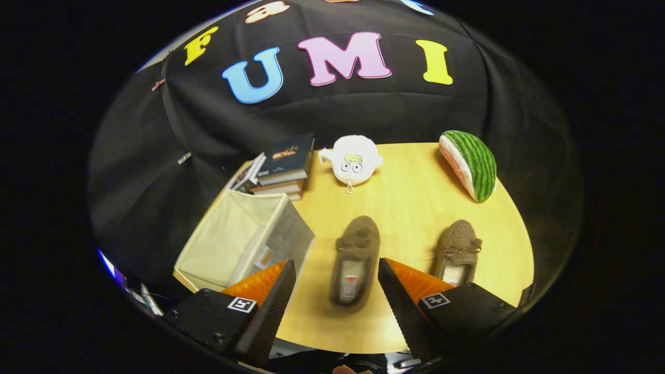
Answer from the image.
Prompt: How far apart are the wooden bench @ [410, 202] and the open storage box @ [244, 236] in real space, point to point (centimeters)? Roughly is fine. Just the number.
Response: 47

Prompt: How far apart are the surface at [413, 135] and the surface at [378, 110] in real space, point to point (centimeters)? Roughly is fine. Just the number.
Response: 23

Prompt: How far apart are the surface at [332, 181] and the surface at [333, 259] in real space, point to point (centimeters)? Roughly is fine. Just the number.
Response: 31

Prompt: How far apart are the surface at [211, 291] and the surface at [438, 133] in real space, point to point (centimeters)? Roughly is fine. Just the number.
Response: 98

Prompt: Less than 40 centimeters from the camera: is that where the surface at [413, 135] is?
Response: no

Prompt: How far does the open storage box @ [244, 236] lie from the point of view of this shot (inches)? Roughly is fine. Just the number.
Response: 16

